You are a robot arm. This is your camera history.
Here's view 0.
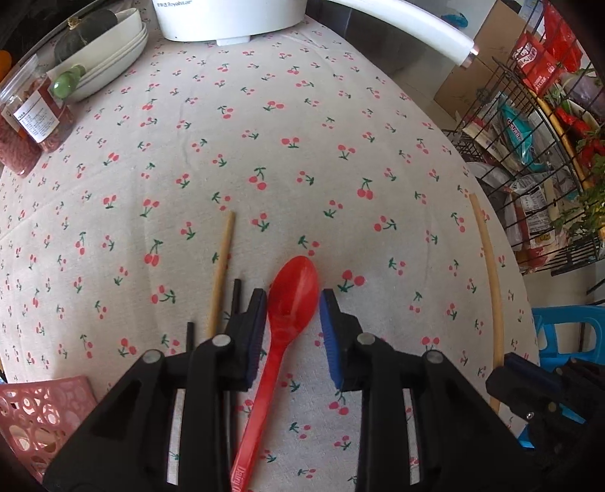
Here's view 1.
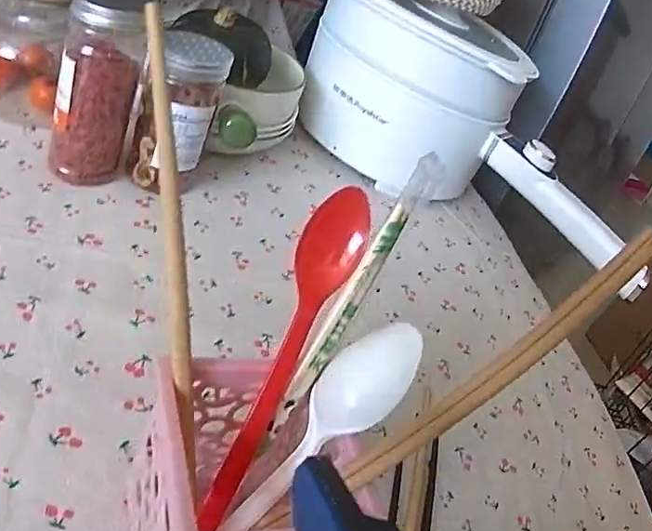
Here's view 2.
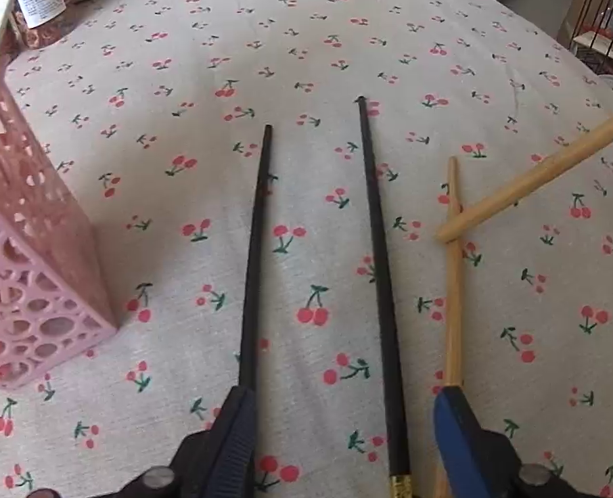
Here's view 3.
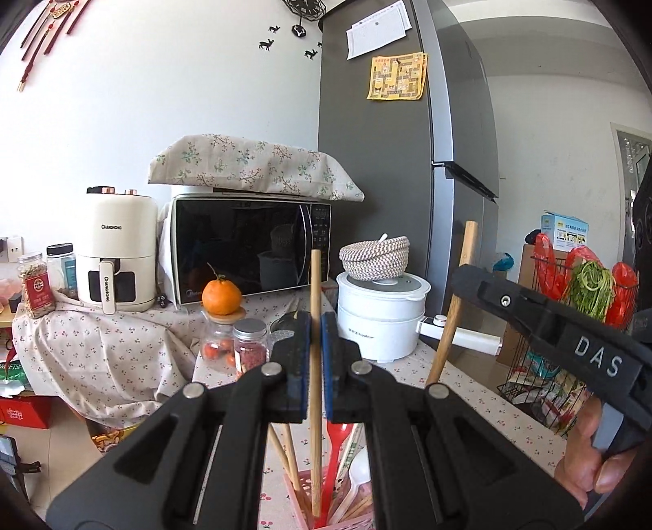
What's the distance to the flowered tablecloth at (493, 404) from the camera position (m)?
Roughly 0.334m
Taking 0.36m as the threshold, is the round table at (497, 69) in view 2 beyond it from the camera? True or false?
False
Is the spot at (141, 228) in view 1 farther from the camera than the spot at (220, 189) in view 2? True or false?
True
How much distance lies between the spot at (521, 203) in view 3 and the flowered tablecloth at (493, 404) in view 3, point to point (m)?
Roughly 2.717m
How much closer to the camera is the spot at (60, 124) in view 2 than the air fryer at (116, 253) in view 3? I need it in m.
0.207m
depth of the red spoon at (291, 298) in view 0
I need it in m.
Roughly 0.122m
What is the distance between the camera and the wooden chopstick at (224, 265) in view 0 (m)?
Roughly 0.131m
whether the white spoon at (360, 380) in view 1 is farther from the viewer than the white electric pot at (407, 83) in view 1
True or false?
False
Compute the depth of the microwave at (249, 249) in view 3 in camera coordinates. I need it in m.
Roughly 0.606m
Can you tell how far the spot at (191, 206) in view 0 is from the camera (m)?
Roughly 0.142m
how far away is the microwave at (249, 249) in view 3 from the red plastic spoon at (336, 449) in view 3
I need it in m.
Roughly 0.499m
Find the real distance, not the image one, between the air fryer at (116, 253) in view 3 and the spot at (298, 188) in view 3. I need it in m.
Roughly 0.483m
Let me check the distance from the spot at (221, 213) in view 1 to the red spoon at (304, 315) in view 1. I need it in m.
Roughly 0.248m
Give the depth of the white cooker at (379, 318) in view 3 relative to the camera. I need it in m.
Roughly 0.511m
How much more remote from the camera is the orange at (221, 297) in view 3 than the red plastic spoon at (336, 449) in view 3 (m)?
Roughly 0.270m
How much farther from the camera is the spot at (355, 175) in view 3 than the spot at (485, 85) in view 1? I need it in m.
0.388m
